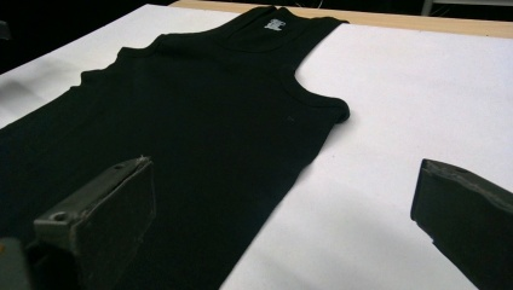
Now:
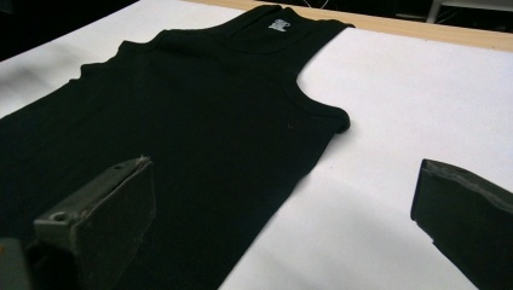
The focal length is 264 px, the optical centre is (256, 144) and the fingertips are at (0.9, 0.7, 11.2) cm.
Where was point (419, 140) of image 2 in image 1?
[418, 126]
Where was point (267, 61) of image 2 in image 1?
[265, 58]
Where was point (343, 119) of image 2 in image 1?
[342, 108]
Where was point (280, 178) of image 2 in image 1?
[282, 168]
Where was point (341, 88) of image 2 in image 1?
[339, 80]
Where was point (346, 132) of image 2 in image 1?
[346, 121]
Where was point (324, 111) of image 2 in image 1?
[323, 102]
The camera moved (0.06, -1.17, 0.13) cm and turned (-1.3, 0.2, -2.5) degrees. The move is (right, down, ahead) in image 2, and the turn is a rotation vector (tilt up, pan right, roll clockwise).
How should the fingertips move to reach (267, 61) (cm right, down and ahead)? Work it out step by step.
Same point in image 1: (265, 58)
Lens distortion: small
With the camera's turn undone = (265, 58) rotated by (1.3, -0.2, 2.5) degrees = (268, 52)
Shift in y = 52 - 61 = -9 px, too small to triangulate
Depth: about 34.1 cm
Right of the camera: about 1.5 cm
Down from the camera: about -10.9 cm
Offset = (right, down, depth) - fingertips = (1.5, -10.9, 34.1) - (0.9, 0.7, 11.2) = (0.6, -11.6, 22.9) cm
Between the fingers? no
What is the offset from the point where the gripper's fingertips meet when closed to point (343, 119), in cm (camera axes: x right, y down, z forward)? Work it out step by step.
Same point in image 1: (342, 108)
Lens distortion: small
With the camera's turn undone = (342, 108) rotated by (1.3, -0.2, 2.5) degrees = (343, 106)
Shift in y = 106 - 119 = -13 px
Pixels from centre = 106 - 144 = -38 px
Depth = (focal length * move down - pixels from centre * move ahead) / shift = (264 * (-1.17) - (-38) * 0.13) / (-13) = (-308.88 - (-4.94)) / (-13) = -303.94 / (-13) = 23.4 cm
Right of the camera = (x - centre x) * depth / focal length = (343 - 256) * 23.4 / 264 = 7.7 cm
Down from the camera = (y - centre y) * depth / focal length = (119 - 144) * 23.4 / 264 = -2.2 cm
Offset = (right, down, depth) - fingertips = (7.7, -2.2, 23.4) - (0.9, 0.7, 11.2) = (6.8, -2.9, 12.2) cm
Between the fingers? no
